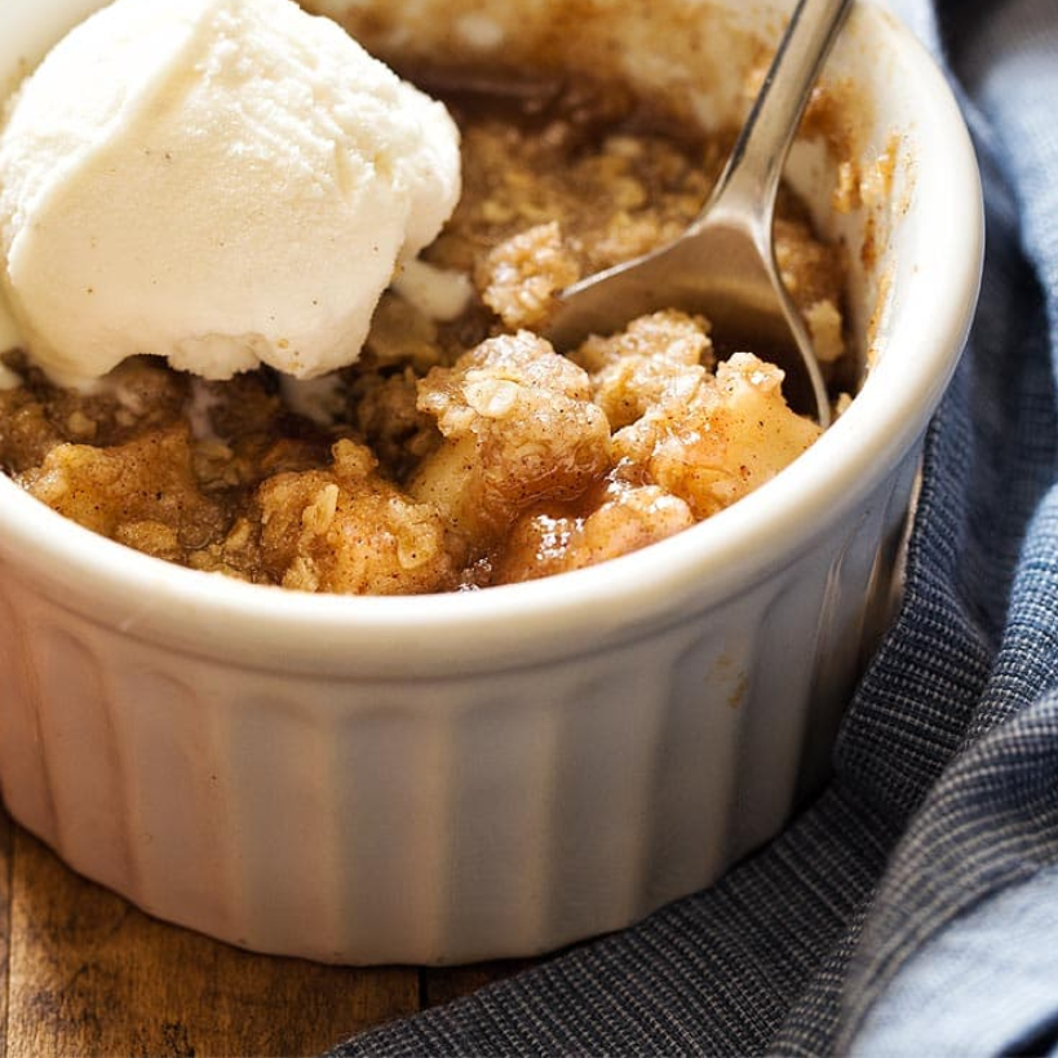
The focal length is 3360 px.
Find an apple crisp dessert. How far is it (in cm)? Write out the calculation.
Position in the image: (447, 388)
Edges: (43, 499), (837, 269)
Size in pixels = √((837 − 43)² + (499 − 269)²) = 827 px
Actual size ≈ 7.2 cm
Distance from the camera = focal length × actual size ÷ size in pixels = 3360 × 7.2 ÷ 827 = 29.3 cm
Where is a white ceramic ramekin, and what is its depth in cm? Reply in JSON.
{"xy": [399, 693], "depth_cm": 25.9}
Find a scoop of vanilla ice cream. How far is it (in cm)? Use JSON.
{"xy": [209, 185], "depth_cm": 28.7}
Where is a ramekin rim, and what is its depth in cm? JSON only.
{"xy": [331, 614], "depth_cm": 25.5}
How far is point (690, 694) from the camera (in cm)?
27.0
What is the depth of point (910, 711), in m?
0.282
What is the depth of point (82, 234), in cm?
28.8
